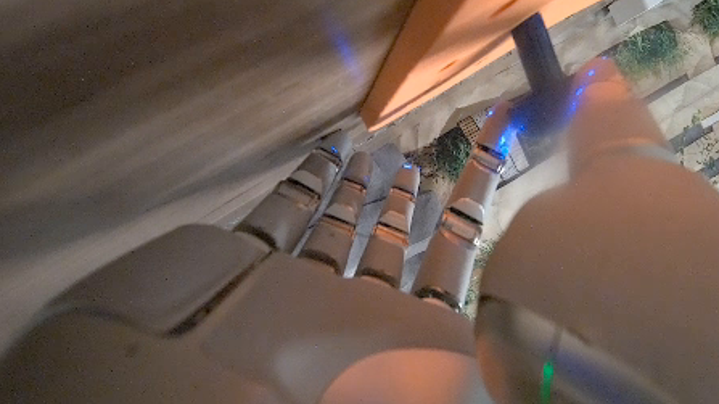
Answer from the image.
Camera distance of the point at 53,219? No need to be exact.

~9 cm.

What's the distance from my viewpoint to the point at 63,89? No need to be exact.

~5 cm.

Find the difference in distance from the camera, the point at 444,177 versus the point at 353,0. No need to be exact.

~54 cm.

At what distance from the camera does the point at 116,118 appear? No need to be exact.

~6 cm.

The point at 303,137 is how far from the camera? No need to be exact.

~16 cm.

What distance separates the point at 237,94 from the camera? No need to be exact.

~8 cm.

